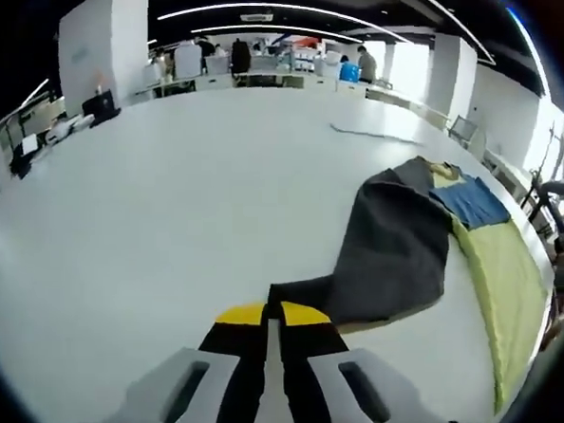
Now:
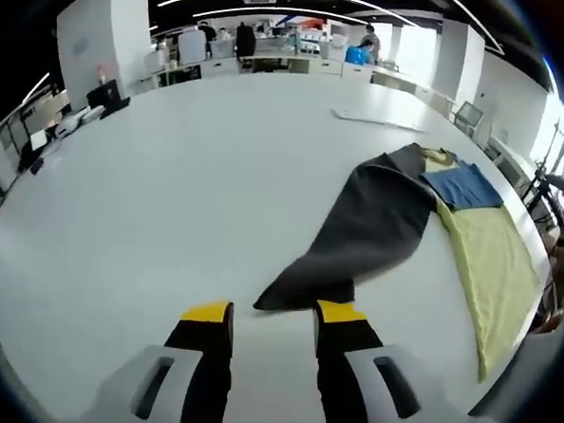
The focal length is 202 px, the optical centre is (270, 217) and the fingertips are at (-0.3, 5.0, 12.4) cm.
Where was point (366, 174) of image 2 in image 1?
[375, 191]
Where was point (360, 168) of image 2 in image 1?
[367, 184]
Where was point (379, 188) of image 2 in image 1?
[390, 206]
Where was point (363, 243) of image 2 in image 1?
[384, 266]
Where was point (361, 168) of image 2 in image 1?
[368, 184]
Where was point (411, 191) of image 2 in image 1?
[425, 208]
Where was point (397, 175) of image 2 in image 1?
[407, 192]
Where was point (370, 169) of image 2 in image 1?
[379, 185]
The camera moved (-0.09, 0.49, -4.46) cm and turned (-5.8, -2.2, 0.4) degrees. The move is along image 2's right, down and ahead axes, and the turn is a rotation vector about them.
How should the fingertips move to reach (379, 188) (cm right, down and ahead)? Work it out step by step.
In image 1: (390, 206)
Lens distortion: too large to triangulate
Depth by eye ~ 23.6 cm
Right of the camera ~ 14.3 cm
Down from the camera ~ -3.8 cm
From the fingertips = (right, down, depth) - fingertips = (14.3, -3.8, 23.6) - (-0.3, 5.0, 12.4) = (14.6, -8.8, 11.2) cm
Between the fingers? no
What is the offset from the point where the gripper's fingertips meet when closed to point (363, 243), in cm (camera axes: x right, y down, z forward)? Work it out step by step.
In image 1: (384, 266)
Lens distortion: too large to triangulate
Depth by eye ~ 18.6 cm
Right of the camera ~ 9.2 cm
Down from the camera ~ 2.6 cm
From the fingertips = (right, down, depth) - fingertips = (9.2, 2.6, 18.6) - (-0.3, 5.0, 12.4) = (9.5, -2.4, 6.2) cm
Between the fingers? no
